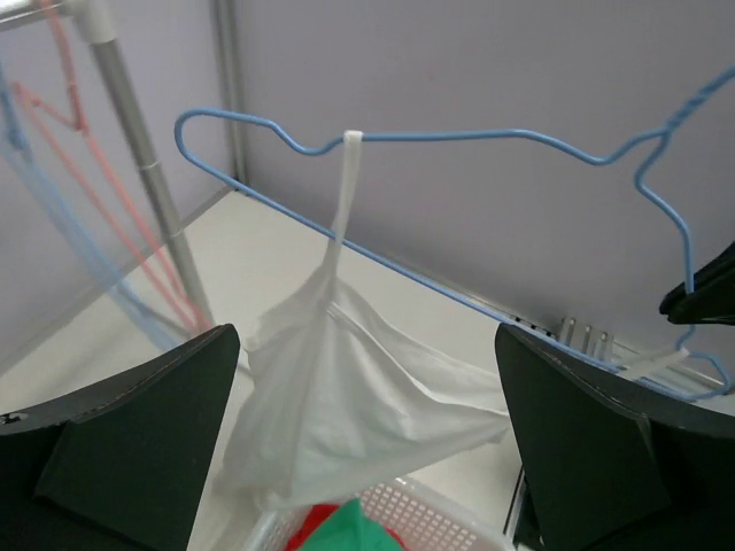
Prompt: The white garment at column 356, row 406: how far in front of the fingers, along the direction the hand points? Answer in cm. Leave out the unit.
Response: 7.0

Prompt: The green fabric at column 348, row 530 right of the gripper?
Response: nope

Prompt: The white garment at column 356, row 406, left or right of the fingertips, and how much? Answer in cm. Leave out the unit. Use signs: + is right.
Response: -0.9

Prompt: I'd like the distance from the camera to the green fabric at column 348, row 530. Answer in cm. Leave out the unit.
Response: 47.1

